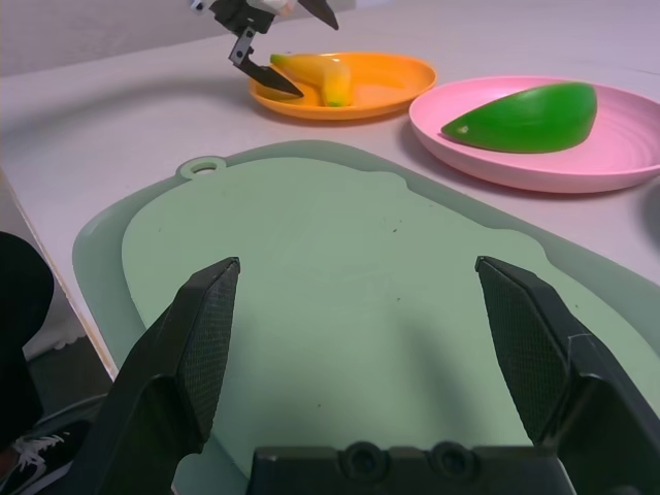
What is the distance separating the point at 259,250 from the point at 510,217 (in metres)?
0.155

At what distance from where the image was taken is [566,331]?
0.086m

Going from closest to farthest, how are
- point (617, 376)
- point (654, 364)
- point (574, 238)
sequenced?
point (617, 376)
point (654, 364)
point (574, 238)

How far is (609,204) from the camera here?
0.254m

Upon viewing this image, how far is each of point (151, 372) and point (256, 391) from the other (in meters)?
0.097

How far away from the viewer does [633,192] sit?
0.263 meters

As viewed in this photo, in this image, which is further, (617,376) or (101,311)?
(101,311)

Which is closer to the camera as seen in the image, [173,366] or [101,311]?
[173,366]

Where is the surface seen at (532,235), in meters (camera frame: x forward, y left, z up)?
(0.235, -0.121, 0.007)

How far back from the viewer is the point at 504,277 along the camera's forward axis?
109 mm

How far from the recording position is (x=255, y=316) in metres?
0.201

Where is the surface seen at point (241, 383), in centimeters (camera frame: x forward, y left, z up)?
(17.1, 3.5, -5.8)

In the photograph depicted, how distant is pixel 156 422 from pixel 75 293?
16.3 centimetres

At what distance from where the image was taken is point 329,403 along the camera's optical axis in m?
0.162

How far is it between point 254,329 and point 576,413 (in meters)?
0.143

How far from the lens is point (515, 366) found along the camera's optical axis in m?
0.101

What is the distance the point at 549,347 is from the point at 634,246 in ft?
0.617

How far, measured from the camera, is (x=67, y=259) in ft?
0.757

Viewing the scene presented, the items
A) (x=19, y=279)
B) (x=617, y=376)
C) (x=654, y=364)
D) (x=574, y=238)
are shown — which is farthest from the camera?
(x=19, y=279)

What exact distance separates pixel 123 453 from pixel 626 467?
0.084 m

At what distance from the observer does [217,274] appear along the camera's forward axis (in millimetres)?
112

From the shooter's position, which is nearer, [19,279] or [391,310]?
[391,310]

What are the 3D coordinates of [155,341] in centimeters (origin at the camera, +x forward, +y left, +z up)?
(8.6, 3.6, -2.0)
